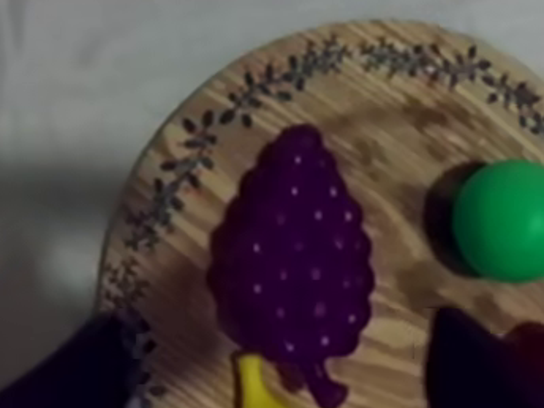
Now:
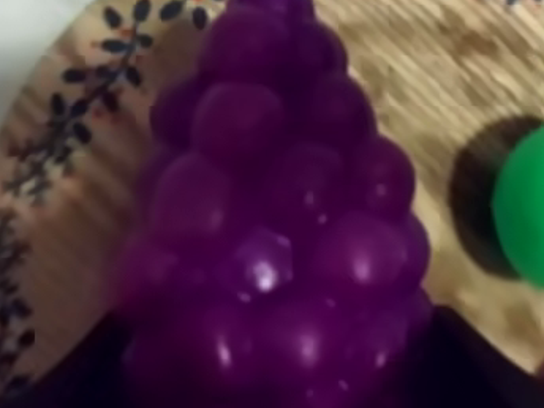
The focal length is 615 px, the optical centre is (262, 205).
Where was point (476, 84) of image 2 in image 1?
[434, 145]
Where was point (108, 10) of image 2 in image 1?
[185, 120]
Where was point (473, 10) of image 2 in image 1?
[427, 93]
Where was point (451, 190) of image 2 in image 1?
[423, 219]
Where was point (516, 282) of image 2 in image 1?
[478, 279]
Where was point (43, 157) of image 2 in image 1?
[152, 222]
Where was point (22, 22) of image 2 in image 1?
[123, 130]
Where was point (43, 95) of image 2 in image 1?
[148, 180]
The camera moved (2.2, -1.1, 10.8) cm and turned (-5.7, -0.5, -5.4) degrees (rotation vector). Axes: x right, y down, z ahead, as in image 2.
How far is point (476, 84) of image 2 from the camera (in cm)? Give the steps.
In image 1: (434, 145)
Lens distortion: too large to triangulate
Depth: about 22.6 cm
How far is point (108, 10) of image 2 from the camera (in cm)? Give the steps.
In image 1: (185, 120)
Lens distortion: too large to triangulate
Depth: about 19.9 cm
